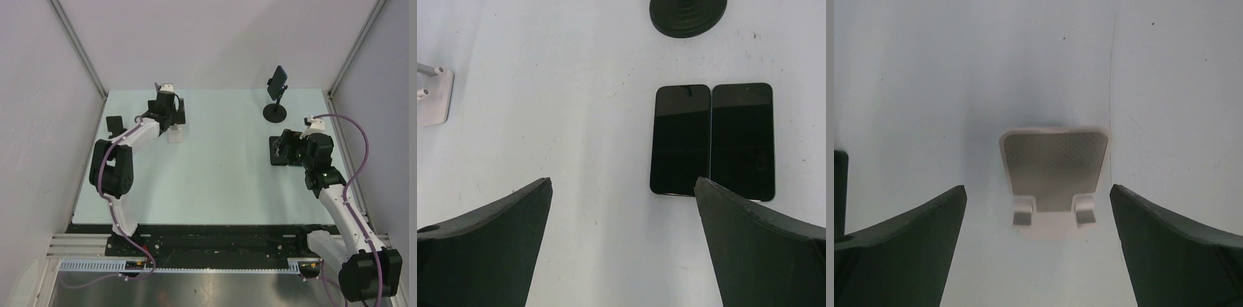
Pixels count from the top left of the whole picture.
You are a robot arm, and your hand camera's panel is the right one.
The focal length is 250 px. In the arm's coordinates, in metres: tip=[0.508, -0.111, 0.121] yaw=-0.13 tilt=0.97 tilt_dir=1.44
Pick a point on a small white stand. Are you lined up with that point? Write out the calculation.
Small white stand: at (1054, 170)
Going straight down, the gripper lands at: (1038, 184)
Offset right in the image ≈ 0.011 m
Offset up in the image ≈ 0.009 m
Image right, in the arm's axes = (cos(yaw), sin(yaw)) = (cos(-0.13), sin(-0.13)) = (0.992, -0.130)
Image up, in the arm's axes = (-sin(yaw), cos(yaw)) = (0.130, 0.992)
Move = offset right · image right + offset up · image up = 0.011 · (0.992, -0.130) + 0.009 · (0.130, 0.992) = (0.012, 0.007) m
New position = tip + move = (0.508, -0.111) + (0.012, 0.007) = (0.520, -0.104) m
Distance to move = √(0.012² + 0.007²) = 0.014 m
Lined up (within 0.02 m)? 0.014 < 0.02, so yes
